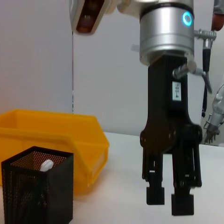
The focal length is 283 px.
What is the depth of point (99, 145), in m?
0.60
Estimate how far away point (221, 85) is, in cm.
212.5
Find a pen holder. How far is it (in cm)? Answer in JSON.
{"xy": [37, 189], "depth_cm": 37.0}
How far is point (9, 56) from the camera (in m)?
0.60
